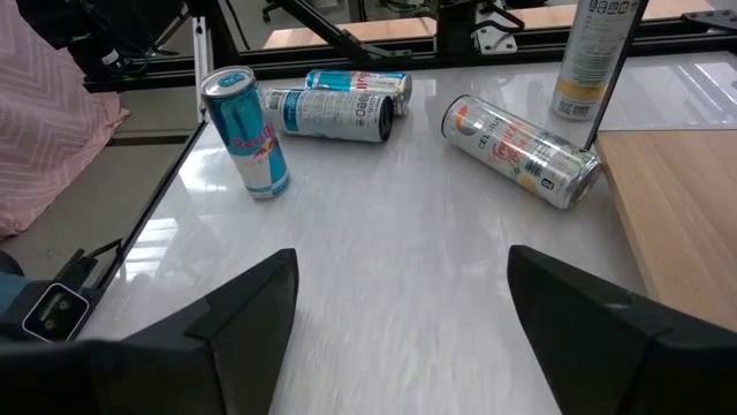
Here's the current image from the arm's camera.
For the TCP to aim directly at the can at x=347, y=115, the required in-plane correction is 3 cm left and 0 cm up.
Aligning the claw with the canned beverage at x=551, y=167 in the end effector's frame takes 15 cm right and 3 cm down.
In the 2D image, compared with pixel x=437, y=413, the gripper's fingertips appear higher.
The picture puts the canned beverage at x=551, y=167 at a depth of 33 cm.
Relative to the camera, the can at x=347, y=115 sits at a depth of 43 cm.
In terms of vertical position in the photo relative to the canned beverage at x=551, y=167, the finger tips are further down.
